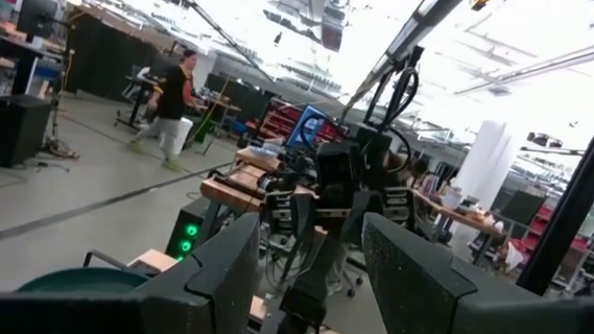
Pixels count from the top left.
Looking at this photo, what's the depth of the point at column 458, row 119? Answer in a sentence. The z-distance from the camera to the point at column 458, row 119 is 4974 millimeters.
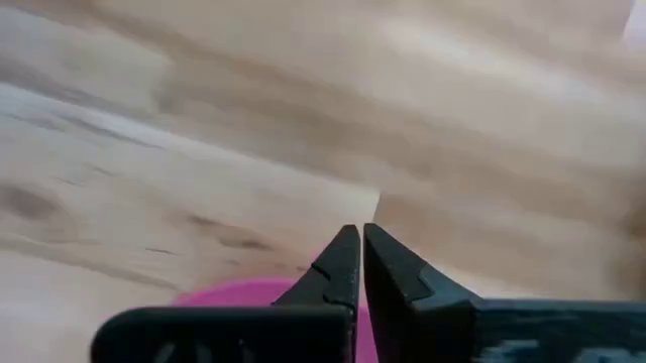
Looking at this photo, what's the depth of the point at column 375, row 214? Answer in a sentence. The z-distance from the camera to the point at column 375, row 214 is 198 millimeters.
